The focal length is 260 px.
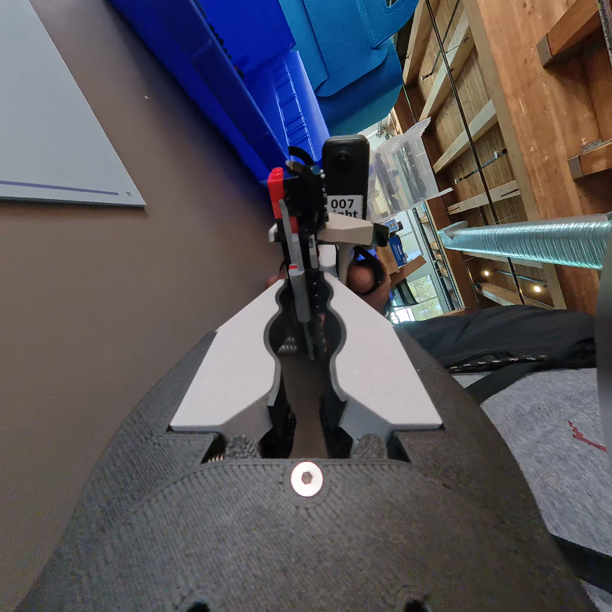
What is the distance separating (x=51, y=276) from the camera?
91mm

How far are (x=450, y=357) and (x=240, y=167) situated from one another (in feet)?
1.174

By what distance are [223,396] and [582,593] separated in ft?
0.249

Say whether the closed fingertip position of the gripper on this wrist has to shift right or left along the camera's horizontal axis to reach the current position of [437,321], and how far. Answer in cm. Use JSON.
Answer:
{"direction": "right", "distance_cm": 21.4}

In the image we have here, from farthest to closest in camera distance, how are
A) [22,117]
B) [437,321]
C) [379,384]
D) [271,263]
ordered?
[437,321] → [271,263] → [22,117] → [379,384]

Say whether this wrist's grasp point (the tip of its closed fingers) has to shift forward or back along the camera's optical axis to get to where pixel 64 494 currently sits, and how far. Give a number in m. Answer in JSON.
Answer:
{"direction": "back", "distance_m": 0.077}

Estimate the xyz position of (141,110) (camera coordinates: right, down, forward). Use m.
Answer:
(-0.108, -0.129, 0.169)

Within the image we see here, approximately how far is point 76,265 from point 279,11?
1.667 ft

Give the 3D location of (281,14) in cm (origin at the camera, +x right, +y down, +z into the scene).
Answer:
(-3.6, -43.5, 38.4)

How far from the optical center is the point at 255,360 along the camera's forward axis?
8.2 cm

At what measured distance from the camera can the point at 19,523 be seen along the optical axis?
0.066m

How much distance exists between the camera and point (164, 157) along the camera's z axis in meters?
0.174

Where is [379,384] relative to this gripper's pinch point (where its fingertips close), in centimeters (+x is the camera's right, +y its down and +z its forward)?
(2.1, 3.9, -7.9)

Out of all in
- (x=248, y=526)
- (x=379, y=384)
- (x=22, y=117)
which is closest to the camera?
(x=248, y=526)

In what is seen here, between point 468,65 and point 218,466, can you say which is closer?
point 218,466

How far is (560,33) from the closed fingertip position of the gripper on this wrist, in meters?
4.180

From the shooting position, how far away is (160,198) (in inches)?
6.14

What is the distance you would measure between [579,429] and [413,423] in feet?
0.806

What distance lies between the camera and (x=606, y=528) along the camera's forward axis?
0.156 metres

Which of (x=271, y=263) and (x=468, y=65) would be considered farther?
(x=468, y=65)

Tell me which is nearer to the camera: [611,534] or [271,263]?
[611,534]

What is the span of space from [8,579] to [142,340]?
7.2 centimetres

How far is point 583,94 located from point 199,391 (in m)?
4.582

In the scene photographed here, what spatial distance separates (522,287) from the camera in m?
4.806

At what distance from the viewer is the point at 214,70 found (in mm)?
208

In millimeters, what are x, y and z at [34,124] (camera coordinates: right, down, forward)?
(-108, -73, 102)

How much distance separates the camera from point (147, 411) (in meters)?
0.067
